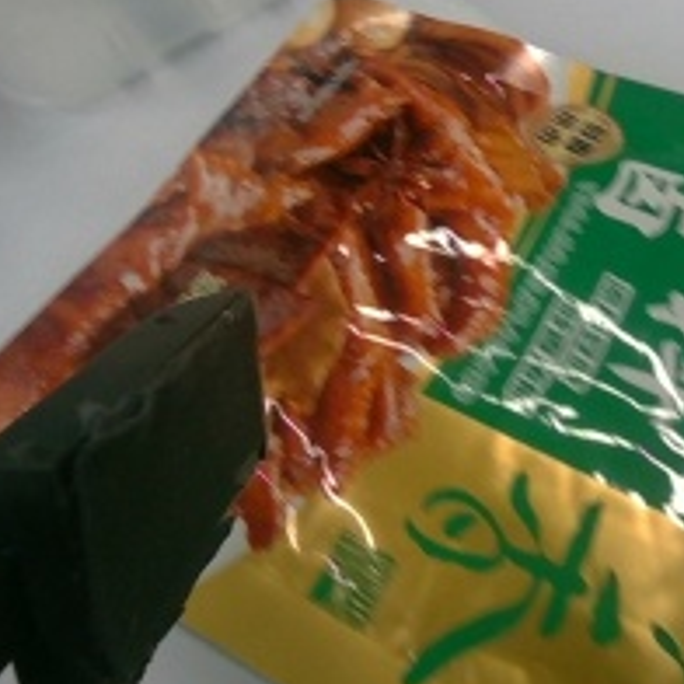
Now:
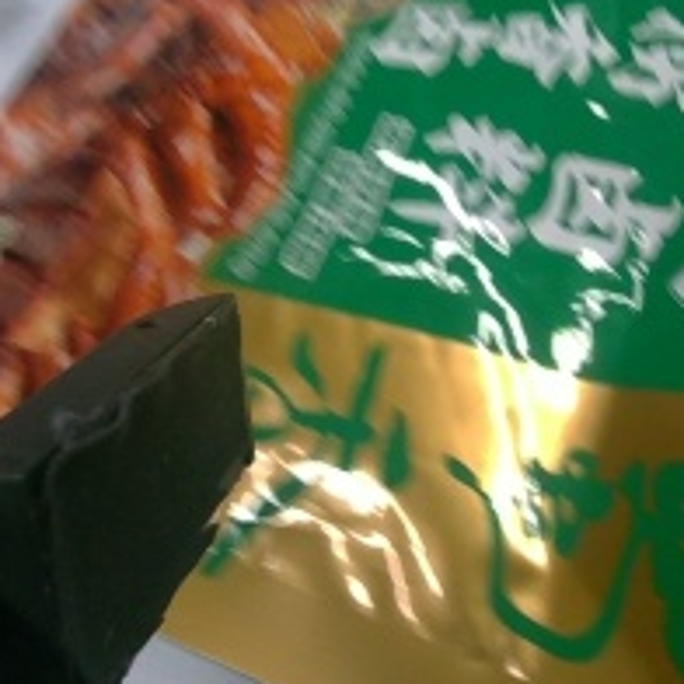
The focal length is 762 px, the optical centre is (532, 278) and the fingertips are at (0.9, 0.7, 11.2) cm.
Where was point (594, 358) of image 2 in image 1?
out of view
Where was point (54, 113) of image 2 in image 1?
[252, 168]
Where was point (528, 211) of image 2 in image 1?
out of view
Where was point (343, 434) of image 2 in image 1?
[556, 582]
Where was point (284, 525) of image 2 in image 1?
[491, 660]
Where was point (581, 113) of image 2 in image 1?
out of view
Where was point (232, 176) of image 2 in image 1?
[452, 294]
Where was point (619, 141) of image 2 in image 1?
out of view
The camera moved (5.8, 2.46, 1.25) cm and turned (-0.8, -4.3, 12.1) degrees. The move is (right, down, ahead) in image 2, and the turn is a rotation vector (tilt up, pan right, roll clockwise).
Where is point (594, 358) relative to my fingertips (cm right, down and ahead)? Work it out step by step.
Same point in image 1: out of view, so can't triangulate
Depth by eye ≈ 12.3 cm
Right of the camera = (x - centre x) × depth / focal length = (594 - 532) × 12.3 / 762 = 1.0 cm
Down from the camera = (y - centre y) × depth / focal length = (358 - 278) × 12.3 / 762 = 1.3 cm
From the fingertips = (right, down, depth) - fingertips = (1.0, 1.3, 12.3) - (0.9, 0.7, 11.2) = (0.1, 0.6, 1.1) cm
Between the fingers? maybe
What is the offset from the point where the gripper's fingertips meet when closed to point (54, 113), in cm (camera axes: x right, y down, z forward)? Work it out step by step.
Same point in image 1: (252, 168)
Lens distortion: small
With the camera's turn undone = (252, 168) rotated by (0.8, 4.3, -12.1) degrees = (297, 214)
Shift in x = 297 - 54 = 243 px
Pixels from centre = 297 - 532 = -235 px
Depth = (focal length × move right - pixels from centre × move ahead) / shift = (762 × 5.8 - (-235) × 1.25) / 243 = (4419.6 - (-293.75)) / 243 = 4713.35 / 243 = 19.4 cm
Right of the camera = (x - centre x) × depth / focal length = (54 - 532) × 19.4 / 762 = -12.2 cm
Down from the camera = (y - centre y) × depth / focal length = (113 - 278) × 19.4 / 762 = -4.2 cm
From the fingertips = (right, down, depth) - fingertips = (-12.2, -4.2, 19.4) - (0.9, 0.7, 11.2) = (-13.1, -4.9, 8.2) cm
Between the fingers? no
